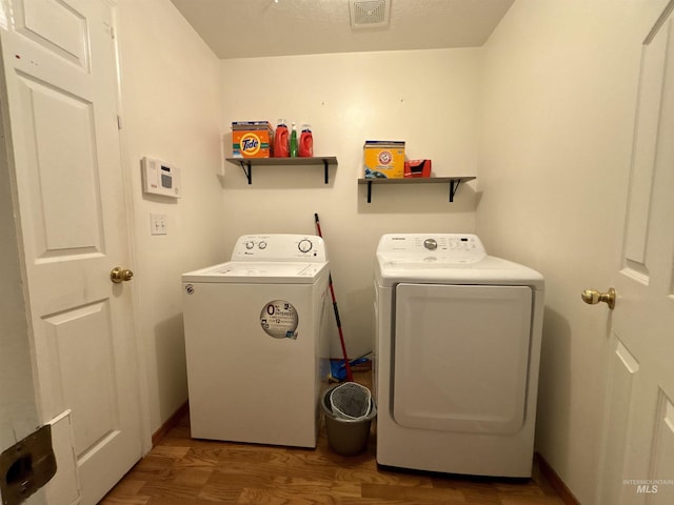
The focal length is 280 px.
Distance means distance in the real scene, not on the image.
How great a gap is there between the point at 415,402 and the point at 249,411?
0.83 meters

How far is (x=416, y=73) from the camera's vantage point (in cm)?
204

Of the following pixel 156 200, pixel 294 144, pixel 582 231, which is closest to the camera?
pixel 582 231

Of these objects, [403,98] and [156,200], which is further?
[403,98]

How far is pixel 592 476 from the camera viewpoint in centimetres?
105

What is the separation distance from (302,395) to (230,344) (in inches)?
17.3

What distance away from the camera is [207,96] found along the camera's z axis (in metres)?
1.99

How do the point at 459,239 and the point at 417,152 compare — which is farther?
the point at 417,152

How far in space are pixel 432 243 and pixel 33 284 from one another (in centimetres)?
174

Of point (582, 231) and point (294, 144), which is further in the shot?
point (294, 144)

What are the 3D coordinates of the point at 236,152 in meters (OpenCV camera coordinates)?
(-0.71, -0.71, 2.01)

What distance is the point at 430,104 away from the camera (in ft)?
6.79

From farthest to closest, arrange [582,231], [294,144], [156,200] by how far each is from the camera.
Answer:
[294,144], [156,200], [582,231]

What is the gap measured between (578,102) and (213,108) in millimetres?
2140

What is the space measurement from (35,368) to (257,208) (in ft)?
6.45

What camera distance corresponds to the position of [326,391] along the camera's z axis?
5.03 feet

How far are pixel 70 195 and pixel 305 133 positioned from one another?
4.52 feet

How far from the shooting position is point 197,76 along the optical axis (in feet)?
6.12

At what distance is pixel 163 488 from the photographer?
125 centimetres

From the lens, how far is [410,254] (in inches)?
67.3

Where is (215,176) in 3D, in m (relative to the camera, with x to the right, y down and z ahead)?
(-0.91, -0.57, 2.13)

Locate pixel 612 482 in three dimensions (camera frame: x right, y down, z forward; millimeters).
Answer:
(777, 649, 802)

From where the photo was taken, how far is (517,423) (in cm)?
120
